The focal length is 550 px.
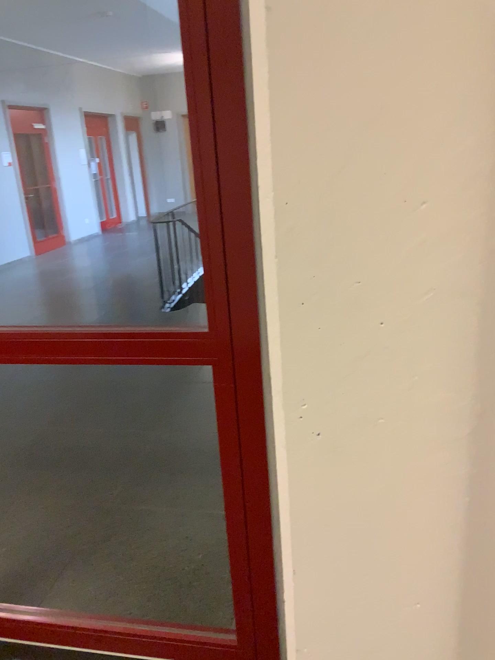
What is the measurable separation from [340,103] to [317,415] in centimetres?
36

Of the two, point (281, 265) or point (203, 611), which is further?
point (203, 611)

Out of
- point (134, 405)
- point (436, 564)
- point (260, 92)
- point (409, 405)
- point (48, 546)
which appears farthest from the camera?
point (134, 405)

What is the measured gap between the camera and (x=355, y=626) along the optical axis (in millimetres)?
784

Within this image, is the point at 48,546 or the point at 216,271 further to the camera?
the point at 48,546

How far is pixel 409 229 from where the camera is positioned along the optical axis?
0.60 m

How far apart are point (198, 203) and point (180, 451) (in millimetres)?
1941

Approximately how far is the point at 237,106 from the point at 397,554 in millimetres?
910

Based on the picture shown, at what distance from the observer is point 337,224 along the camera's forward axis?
0.61 meters

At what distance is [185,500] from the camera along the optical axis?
8.27 feet

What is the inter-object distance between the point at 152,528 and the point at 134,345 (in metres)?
1.26

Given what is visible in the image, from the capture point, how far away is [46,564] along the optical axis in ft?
7.15

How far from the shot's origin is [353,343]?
65 cm

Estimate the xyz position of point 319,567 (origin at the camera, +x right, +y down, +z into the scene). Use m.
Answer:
(0.10, 0.34, 0.76)

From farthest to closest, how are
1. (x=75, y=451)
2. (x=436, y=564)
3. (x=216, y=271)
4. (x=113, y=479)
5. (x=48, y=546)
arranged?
(x=75, y=451), (x=113, y=479), (x=48, y=546), (x=216, y=271), (x=436, y=564)

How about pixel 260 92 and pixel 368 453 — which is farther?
pixel 368 453

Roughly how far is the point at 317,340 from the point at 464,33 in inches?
13.8

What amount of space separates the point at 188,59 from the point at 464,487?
987 millimetres

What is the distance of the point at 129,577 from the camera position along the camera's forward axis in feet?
6.83

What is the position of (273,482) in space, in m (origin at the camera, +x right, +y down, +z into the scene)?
(0.04, 0.25, 0.85)

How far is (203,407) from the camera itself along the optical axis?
3.46 metres

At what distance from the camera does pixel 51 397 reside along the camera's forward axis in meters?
3.69

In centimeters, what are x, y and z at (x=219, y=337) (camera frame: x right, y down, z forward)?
(-7, 4, 135)
